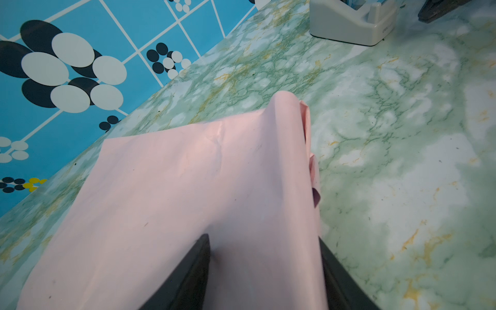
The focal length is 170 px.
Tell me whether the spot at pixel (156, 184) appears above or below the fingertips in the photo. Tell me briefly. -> In the photo, the spot at pixel (156, 184) is above the fingertips.
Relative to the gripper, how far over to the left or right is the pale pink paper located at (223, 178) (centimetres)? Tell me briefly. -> Estimate: 2 centimeters to the left.
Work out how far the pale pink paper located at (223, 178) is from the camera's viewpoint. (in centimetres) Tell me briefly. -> Maybe 12 centimeters.
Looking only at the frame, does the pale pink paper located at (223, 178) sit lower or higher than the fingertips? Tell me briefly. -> In the frame, the pale pink paper located at (223, 178) appears higher than the fingertips.
